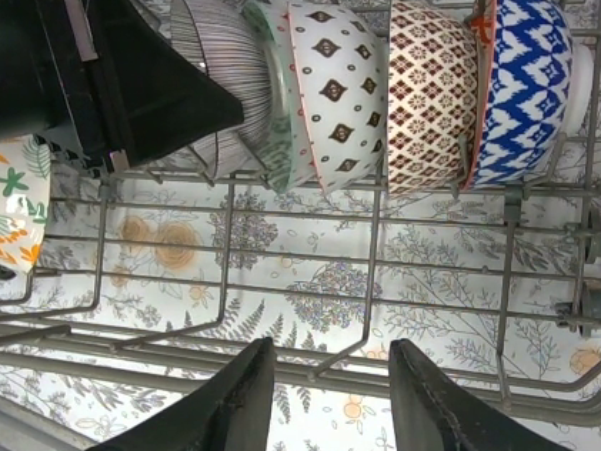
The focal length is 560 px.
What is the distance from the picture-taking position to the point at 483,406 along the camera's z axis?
8.8 centimetres

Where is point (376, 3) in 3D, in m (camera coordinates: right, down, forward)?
(0.057, -0.165, 0.427)

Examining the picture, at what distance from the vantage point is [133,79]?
0.28 meters

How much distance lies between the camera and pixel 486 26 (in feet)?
0.98

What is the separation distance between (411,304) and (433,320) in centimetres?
1.9

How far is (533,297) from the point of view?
37.5 centimetres

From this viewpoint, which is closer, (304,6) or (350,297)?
(304,6)

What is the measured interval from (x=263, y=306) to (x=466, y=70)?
0.23 meters

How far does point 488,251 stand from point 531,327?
2.36 inches

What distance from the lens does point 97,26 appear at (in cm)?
24.4

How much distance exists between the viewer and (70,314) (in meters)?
0.46

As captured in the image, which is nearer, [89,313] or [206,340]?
[206,340]

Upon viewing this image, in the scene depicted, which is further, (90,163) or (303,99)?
(303,99)

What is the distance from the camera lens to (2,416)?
0.50 metres

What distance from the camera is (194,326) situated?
1.341ft

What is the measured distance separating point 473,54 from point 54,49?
0.20 m

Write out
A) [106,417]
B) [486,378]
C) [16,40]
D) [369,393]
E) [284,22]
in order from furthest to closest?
[106,417] > [486,378] > [284,22] > [369,393] > [16,40]

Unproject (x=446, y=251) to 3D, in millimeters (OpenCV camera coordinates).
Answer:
(105, 19, 396)

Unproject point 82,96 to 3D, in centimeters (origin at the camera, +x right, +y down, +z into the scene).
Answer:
(-9.1, -5.4, 24.3)

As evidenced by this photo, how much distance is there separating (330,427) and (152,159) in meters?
0.24

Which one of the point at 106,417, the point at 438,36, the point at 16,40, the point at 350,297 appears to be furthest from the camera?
the point at 106,417

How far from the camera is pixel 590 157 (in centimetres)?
34.6

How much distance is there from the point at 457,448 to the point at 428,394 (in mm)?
26
